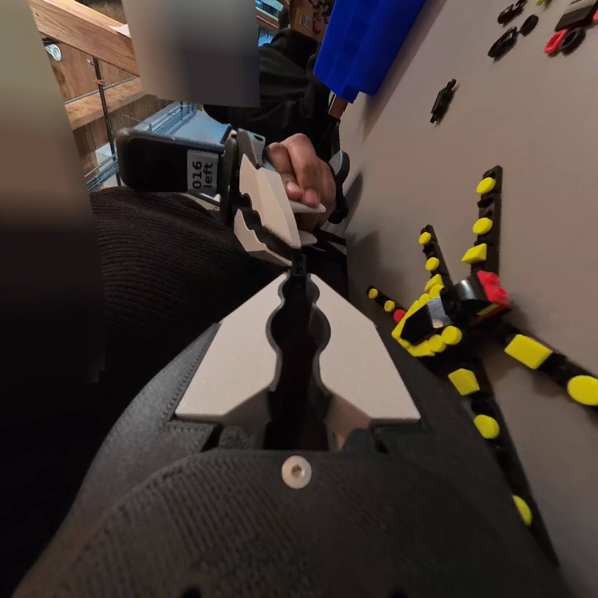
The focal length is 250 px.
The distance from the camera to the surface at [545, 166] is 11 cm.
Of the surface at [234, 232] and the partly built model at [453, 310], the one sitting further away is the surface at [234, 232].
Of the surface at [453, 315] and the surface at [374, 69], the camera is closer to the surface at [453, 315].
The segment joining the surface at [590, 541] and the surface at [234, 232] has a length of 24 cm.
